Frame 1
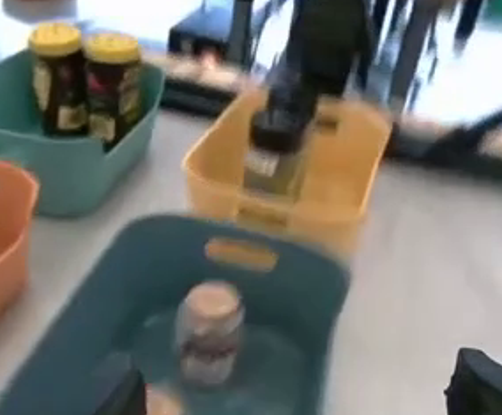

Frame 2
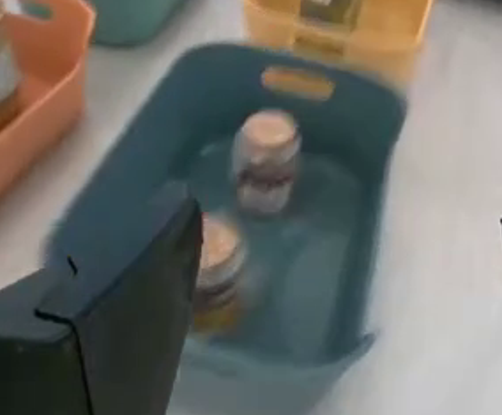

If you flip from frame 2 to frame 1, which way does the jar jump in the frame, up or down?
Down.
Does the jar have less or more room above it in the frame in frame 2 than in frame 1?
Less.
